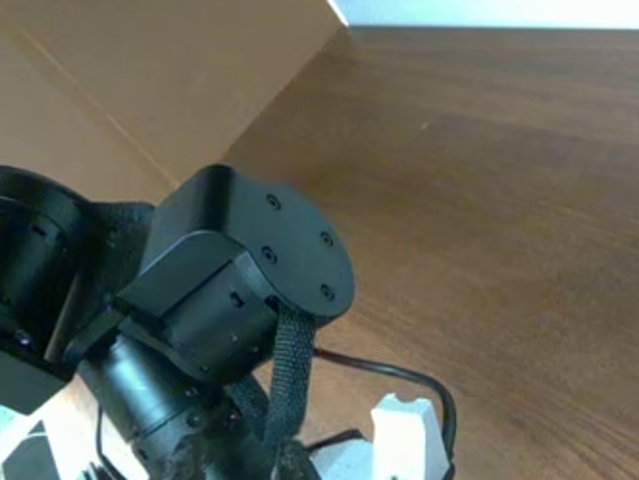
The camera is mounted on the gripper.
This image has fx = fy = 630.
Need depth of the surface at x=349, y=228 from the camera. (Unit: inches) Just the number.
29.3

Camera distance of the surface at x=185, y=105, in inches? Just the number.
39.4

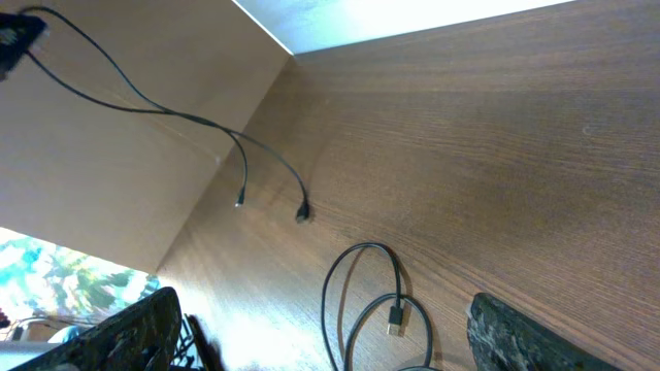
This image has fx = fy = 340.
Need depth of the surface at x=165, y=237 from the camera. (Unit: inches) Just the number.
39.6

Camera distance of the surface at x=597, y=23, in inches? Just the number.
15.9

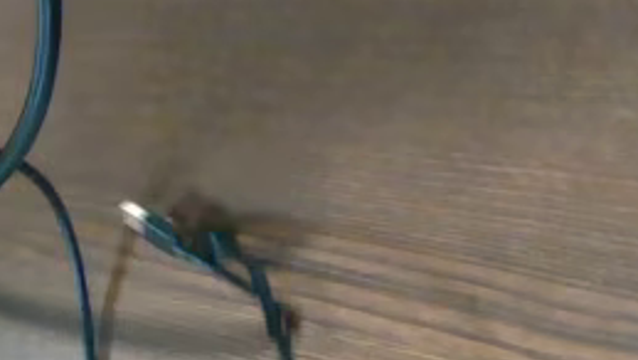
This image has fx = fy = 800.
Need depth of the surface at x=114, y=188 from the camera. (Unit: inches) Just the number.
15.5

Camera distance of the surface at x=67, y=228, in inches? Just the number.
15.7

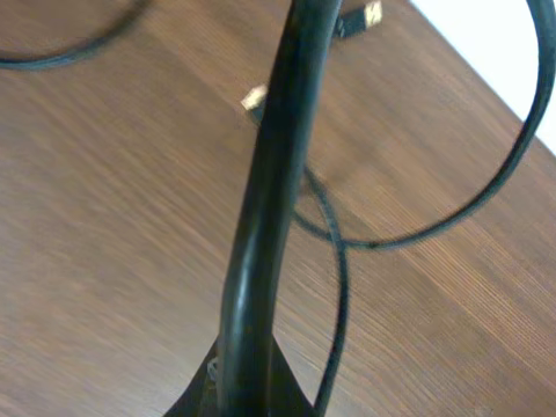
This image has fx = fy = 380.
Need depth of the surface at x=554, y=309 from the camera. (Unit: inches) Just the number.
13.0

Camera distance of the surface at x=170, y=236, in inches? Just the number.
9.9

